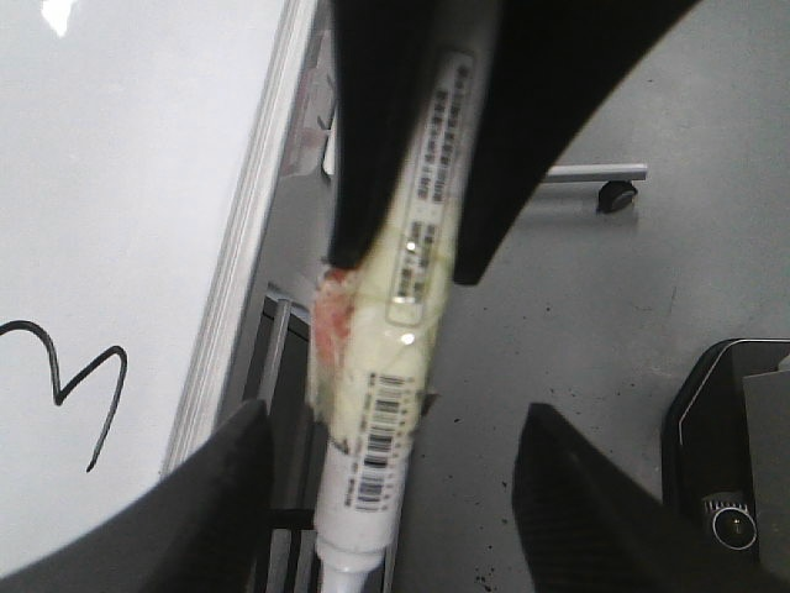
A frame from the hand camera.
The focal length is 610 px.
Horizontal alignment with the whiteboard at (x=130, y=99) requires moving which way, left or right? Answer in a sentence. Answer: The answer is left.
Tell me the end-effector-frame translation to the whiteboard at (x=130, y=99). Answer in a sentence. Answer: You'd move 12.0 cm to the left, 4.7 cm up and 19.9 cm forward.
